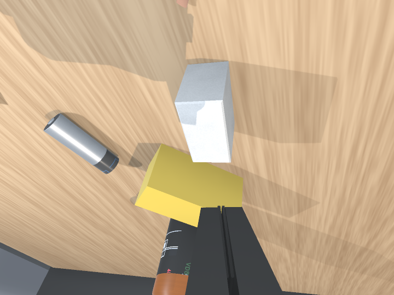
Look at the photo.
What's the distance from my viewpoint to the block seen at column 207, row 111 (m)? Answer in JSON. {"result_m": 0.143}
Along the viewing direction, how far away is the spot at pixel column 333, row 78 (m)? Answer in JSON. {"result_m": 0.161}
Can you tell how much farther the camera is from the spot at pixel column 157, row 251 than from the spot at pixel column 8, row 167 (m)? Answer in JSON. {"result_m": 0.161}
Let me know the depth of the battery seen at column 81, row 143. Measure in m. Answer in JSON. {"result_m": 0.231}
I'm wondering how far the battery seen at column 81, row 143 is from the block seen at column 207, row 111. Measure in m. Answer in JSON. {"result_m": 0.143}
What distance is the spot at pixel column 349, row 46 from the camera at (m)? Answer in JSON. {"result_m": 0.145}
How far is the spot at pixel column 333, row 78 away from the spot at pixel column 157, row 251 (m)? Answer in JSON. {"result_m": 0.439}
